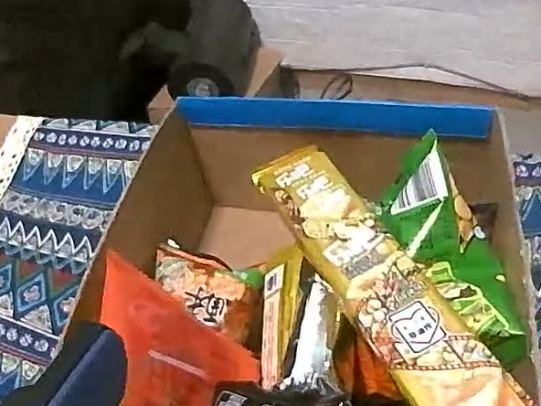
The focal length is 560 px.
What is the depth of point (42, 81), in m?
0.653
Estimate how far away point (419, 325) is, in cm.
23.0
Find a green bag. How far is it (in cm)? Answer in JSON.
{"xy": [446, 244], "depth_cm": 28.5}
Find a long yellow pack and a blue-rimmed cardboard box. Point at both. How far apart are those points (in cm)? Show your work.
Long yellow pack: at (400, 317), depth ≈ 23.4 cm
Blue-rimmed cardboard box: at (336, 116), depth ≈ 37.0 cm
Offset in the image plane ≈ 10.2 cm
Depth offset = 37.0 - 23.4 = 13.6 cm
Straight-line distance = √(offset in the image plane² + depth offset²) = √(10.2² + 13.6²) = 17.0 cm
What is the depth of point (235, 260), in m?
0.411
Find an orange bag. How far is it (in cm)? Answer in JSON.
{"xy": [163, 372], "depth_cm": 22.8}
